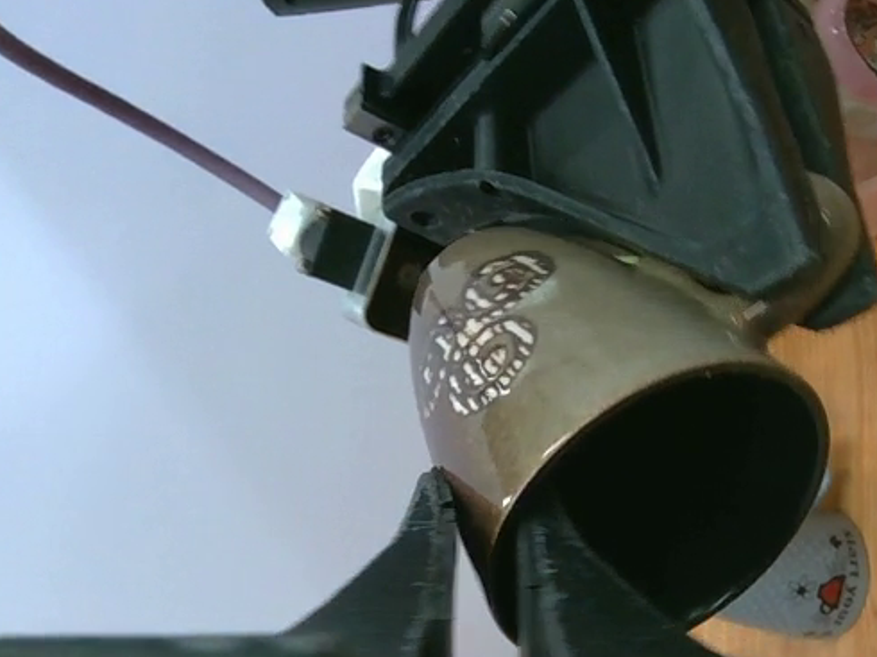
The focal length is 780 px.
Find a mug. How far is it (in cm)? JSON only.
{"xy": [607, 396], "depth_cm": 11.6}
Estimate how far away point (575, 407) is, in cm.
11.7
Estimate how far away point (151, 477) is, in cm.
60.6
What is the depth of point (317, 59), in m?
0.711
